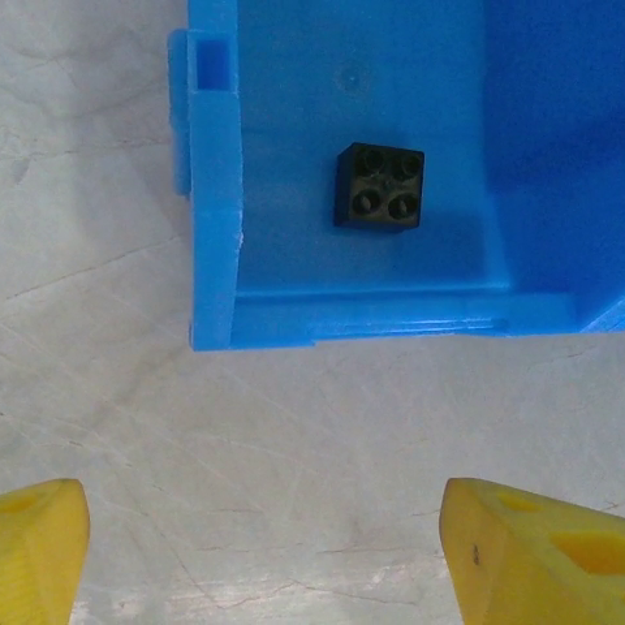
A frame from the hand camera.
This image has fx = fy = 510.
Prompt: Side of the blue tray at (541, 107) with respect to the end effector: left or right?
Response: right

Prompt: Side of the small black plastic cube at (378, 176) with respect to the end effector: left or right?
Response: right

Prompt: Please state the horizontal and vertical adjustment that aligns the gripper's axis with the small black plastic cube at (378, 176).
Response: 48 mm right and 32 mm up

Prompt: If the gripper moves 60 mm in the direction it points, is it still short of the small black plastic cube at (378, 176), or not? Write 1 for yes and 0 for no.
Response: 1

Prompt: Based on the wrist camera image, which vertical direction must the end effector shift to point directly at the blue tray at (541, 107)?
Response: up

